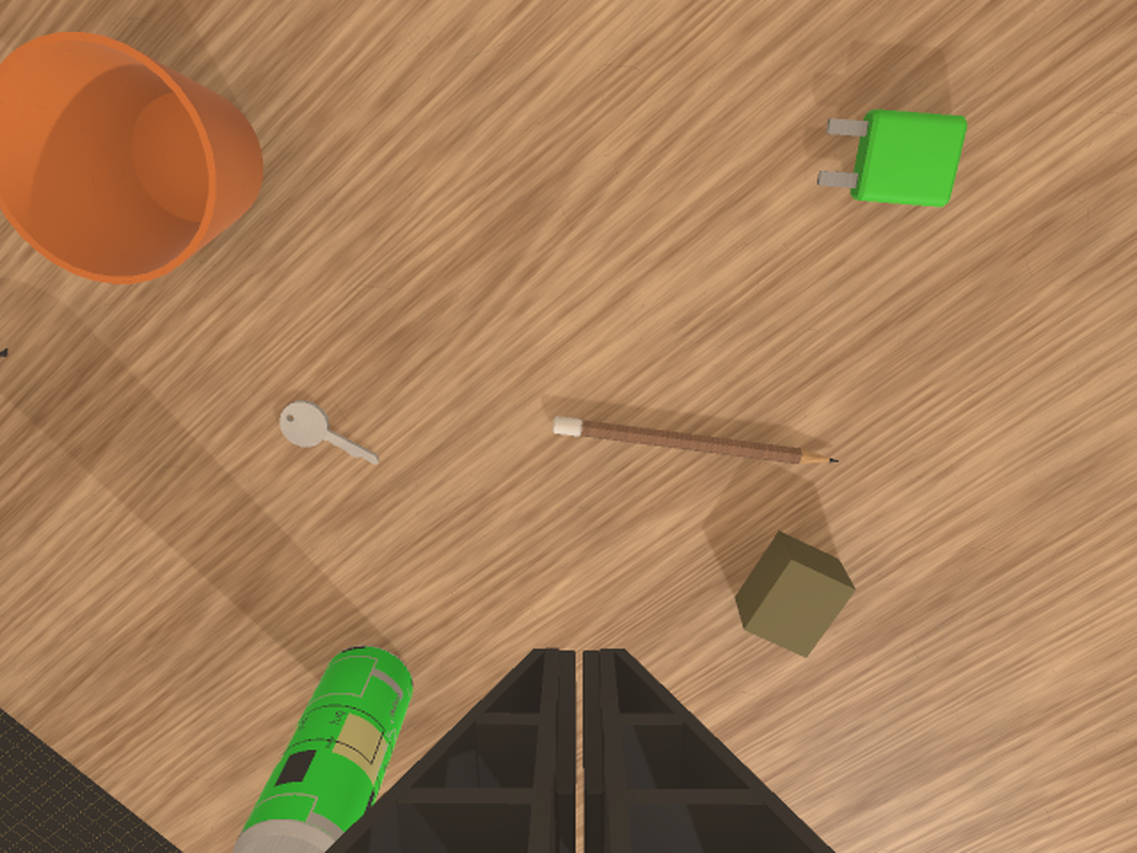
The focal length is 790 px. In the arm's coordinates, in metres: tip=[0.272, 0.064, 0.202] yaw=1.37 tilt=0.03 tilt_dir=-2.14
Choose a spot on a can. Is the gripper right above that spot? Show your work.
Can: at (333, 756)
Going straight down, the gripper lands at: (597, 284)
Gap right in the picture ≈ -0.126 m
Gap up in the picture ≈ -0.212 m
Picture right, in the arm's axes = (cos(yaw), sin(yaw)) = (cos(1.37), sin(1.37)) = (0.199, 0.980)
Picture up, in the arm's axes = (-sin(yaw), cos(yaw)) = (-0.980, 0.199)
Move = gap right × picture right + gap up × picture up = -0.126 × (0.199, 0.980) + (-0.212) × (-0.980, 0.199) = (0.183, -0.166) m
New position = tip + move = (0.272, 0.064) + (0.183, -0.166) = (0.455, -0.102) m
Length of the move = √(0.183² + (-0.166)²) = 0.247 m
Lined up (within 0.02 m)? 0.247 ≥ 0.02, so no
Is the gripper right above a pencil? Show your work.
Pencil: at (686, 441)
Going straight down, the gripper lands at: (597, 284)
Gap right in the picture ≈ 0.047 m
Gap up in the picture ≈ -0.078 m
Picture right, in the arm's axes = (cos(yaw), sin(yaw)) = (cos(1.37), sin(1.37)) = (0.199, 0.980)
Picture up, in the arm's axes = (-sin(yaw), cos(yaw)) = (-0.980, 0.199)
Move = gap right × picture right + gap up × picture up = 0.047 × (0.199, 0.980) + (-0.078) × (-0.980, 0.199) = (0.086, 0.031) m
New position = tip + move = (0.272, 0.064) + (0.086, 0.031) = (0.358, 0.095) m
Length of the move = √(0.086² + 0.031²) = 0.091 m
Lined up (within 0.02 m)? 0.091 ≥ 0.02, so no
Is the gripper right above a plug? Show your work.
Plug: at (901, 157)
Going straight down, the gripper lands at: (597, 284)
Gap right in the picture ≈ 0.133 m
Gap up in the picture ≈ 0.060 m
Picture right, in the arm's axes = (cos(yaw), sin(yaw)) = (cos(1.37), sin(1.37)) = (0.199, 0.980)
Picture up, in the arm's axes = (-sin(yaw), cos(yaw)) = (-0.980, 0.199)
Move = gap right × picture right + gap up × picture up = 0.133 × (0.199, 0.980) + 0.060 × (-0.980, 0.199) = (-0.032, 0.142) m
New position = tip + move = (0.272, 0.064) + (-0.032, 0.142) = (0.240, 0.206) m
Length of the move = √((-0.032)² + 0.142²) = 0.146 m
Lined up (within 0.02 m)? 0.146 ≥ 0.02, so no
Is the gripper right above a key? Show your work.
Key: at (317, 429)
Going straight down, the gripper lands at: (597, 284)
Gap right in the picture ≈ -0.148 m
Gap up in the picture ≈ -0.076 m
Picture right, in the arm's axes = (cos(yaw), sin(yaw)) = (cos(1.37), sin(1.37)) = (0.199, 0.980)
Picture up, in the arm's axes = (-sin(yaw), cos(yaw)) = (-0.980, 0.199)
Move = gap right × picture right + gap up × picture up = -0.148 × (0.199, 0.980) + (-0.076) × (-0.980, 0.199) = (0.045, -0.160) m
New position = tip + move = (0.272, 0.064) + (0.045, -0.160) = (0.317, -0.096) m
Length of the move = √(0.045² + (-0.160)²) = 0.166 m
Lined up (within 0.02 m)? 0.166 ≥ 0.02, so no
